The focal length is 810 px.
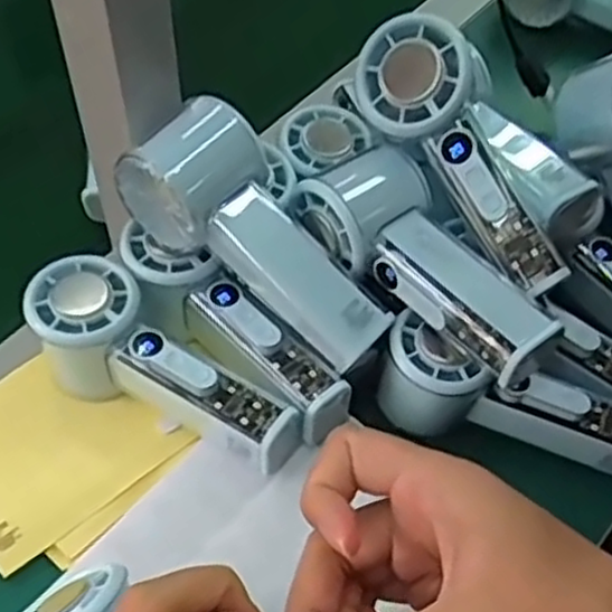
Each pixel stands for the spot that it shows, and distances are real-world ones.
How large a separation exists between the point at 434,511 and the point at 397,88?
0.869 feet

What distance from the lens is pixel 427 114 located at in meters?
0.43

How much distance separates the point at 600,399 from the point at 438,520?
0.784 feet

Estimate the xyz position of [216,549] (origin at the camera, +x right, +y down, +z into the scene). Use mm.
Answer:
(-45, 124, 397)

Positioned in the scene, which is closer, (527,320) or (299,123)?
(527,320)

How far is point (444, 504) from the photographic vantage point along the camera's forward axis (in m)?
0.23

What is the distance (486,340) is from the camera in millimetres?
398

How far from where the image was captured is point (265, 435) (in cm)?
39.8

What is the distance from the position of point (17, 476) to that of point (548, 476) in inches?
11.55

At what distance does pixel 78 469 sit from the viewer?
431mm

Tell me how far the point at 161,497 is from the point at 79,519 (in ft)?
0.15

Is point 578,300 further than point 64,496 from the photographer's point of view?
Yes

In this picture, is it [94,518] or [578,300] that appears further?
[578,300]

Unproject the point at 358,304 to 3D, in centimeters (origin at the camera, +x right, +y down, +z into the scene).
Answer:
(2.7, 0.2, 41.9)

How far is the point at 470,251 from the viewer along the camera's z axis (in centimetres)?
43.0

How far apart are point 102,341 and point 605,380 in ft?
0.89

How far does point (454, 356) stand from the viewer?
0.42 m

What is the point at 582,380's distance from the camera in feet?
1.45

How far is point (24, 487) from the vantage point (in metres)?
0.42

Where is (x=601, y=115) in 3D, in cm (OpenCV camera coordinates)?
(16.1, -9.9, 46.8)

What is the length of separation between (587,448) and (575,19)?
1.257 feet
